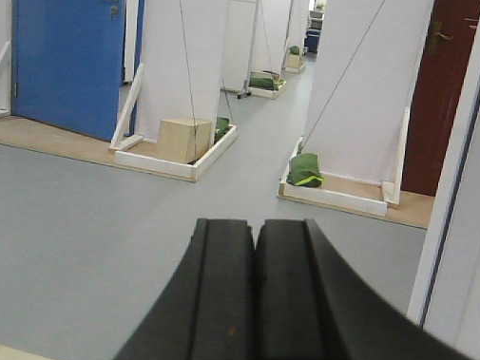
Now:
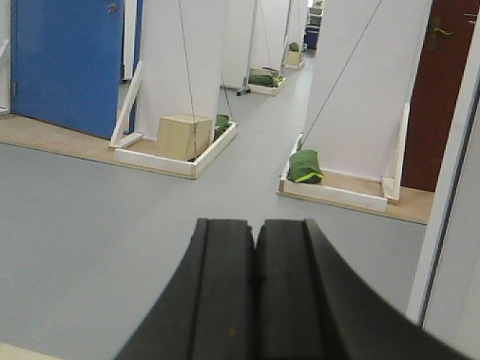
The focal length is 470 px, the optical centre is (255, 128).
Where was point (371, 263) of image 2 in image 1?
[370, 267]
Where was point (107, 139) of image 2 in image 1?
[108, 141]
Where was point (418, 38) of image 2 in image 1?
[419, 42]
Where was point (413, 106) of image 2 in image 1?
[414, 111]
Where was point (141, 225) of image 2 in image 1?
[140, 228]
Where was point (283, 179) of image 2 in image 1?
[283, 182]
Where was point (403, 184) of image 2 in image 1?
[403, 188]
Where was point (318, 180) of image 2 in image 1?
[318, 184]
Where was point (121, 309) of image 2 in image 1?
[120, 311]
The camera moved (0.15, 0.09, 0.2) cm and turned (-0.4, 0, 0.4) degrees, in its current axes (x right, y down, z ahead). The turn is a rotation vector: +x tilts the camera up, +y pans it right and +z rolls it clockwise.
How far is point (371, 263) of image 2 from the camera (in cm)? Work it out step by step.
Match in image 1: (370, 267)
Lens distortion: small
Corrected for the turn = (370, 267) rotated by (0.4, 0, -0.4) degrees = (371, 263)
Parallax in x = 371 - 371 = 0 px, too small to triangulate
Depth by eye ≈ 218.7 cm
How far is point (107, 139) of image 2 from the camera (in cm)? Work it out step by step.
Match in image 1: (108, 141)
Lens distortion: small
Corrected for the turn = (108, 141) rotated by (0.4, 0, -0.4) degrees = (108, 139)
Parallax in x = 108 - 107 = 1 px, too small to triangulate
Depth by eye ≈ 336.0 cm
